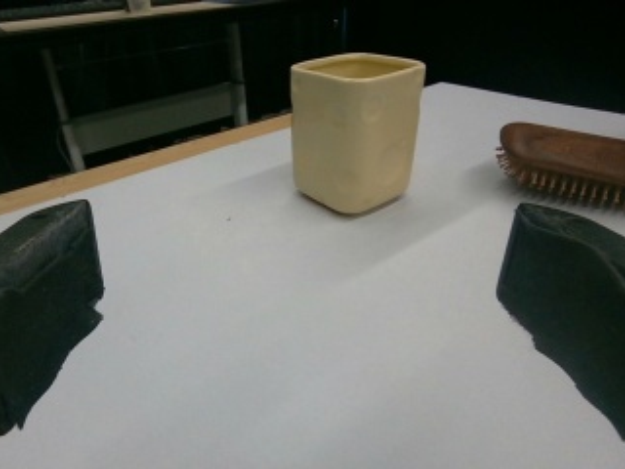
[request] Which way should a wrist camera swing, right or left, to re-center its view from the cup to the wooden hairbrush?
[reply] Right
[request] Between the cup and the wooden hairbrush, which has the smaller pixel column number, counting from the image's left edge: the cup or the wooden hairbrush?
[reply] The cup
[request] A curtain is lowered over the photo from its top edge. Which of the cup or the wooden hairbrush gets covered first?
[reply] The cup
